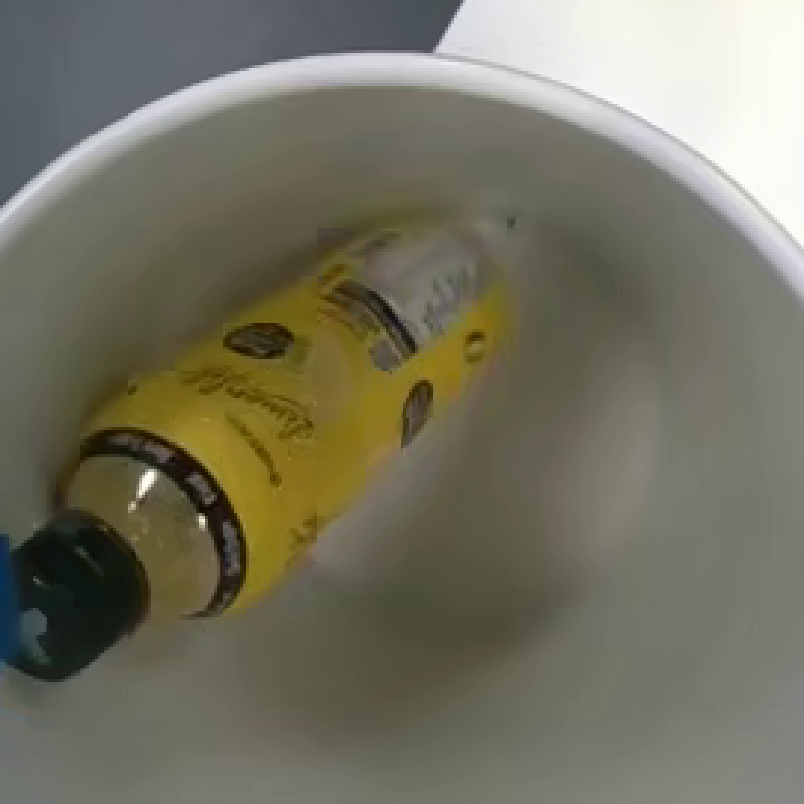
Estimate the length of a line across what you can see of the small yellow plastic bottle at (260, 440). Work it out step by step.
Actual span: about 6.0 cm
Edges: (195, 343), (322, 532)
Span in the image = sqrt((322 - 195)^2 + (532 - 343)^2) = 228 px
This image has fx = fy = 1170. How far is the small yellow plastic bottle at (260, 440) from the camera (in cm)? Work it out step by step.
Distance from the camera = focal length * actual span / span in the image = 1170 * 6.0 / 228 = 30.8 cm
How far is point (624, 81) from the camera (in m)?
0.440
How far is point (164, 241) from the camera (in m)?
0.283
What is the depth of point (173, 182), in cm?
24.9
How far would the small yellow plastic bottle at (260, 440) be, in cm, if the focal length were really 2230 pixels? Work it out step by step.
Distance from the camera = focal length * actual span / span in the image = 2230 * 6.0 / 228 = 58.7 cm
